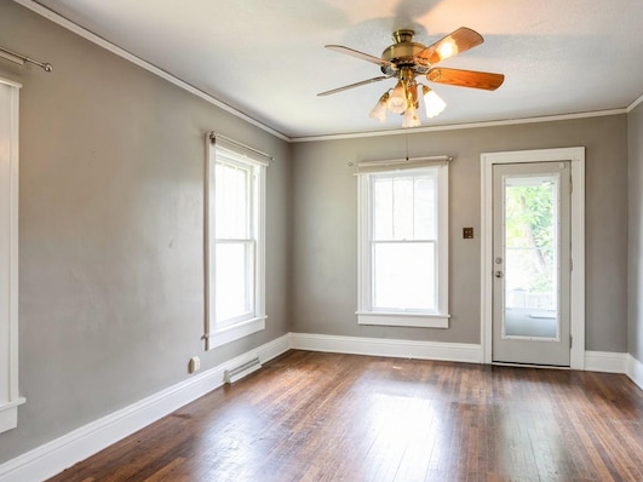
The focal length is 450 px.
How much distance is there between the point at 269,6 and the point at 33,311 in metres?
1.99

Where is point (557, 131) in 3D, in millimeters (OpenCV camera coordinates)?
(2346, -1090, 4388)

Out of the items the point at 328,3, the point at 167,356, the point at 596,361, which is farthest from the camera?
the point at 596,361

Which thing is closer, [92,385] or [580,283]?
[92,385]

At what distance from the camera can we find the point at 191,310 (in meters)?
3.58

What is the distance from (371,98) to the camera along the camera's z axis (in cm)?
380

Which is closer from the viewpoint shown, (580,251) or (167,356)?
(167,356)

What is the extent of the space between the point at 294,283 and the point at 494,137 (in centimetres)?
275

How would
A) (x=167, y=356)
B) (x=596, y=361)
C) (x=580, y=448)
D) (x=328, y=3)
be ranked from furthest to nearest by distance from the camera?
(x=596, y=361) > (x=167, y=356) > (x=580, y=448) > (x=328, y=3)

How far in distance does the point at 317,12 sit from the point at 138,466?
8.82 ft

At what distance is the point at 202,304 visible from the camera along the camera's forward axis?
3.70 metres

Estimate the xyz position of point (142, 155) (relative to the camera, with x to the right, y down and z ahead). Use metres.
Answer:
(-1.24, -0.59, 3.08)

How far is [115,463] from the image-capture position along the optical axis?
256 centimetres

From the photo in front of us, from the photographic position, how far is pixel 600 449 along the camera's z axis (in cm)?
270

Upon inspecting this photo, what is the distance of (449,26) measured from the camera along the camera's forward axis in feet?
8.25

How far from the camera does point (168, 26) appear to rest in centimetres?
254

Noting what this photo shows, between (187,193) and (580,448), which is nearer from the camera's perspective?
(580,448)

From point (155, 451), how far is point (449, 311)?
10.3 ft

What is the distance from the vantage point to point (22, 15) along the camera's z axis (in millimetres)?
2253

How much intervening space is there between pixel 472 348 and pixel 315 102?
2950 millimetres

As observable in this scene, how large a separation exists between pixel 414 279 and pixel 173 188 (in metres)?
2.78

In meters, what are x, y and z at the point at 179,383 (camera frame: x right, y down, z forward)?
(-1.08, 1.08, 3.42)

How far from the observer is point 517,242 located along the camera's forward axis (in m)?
4.49
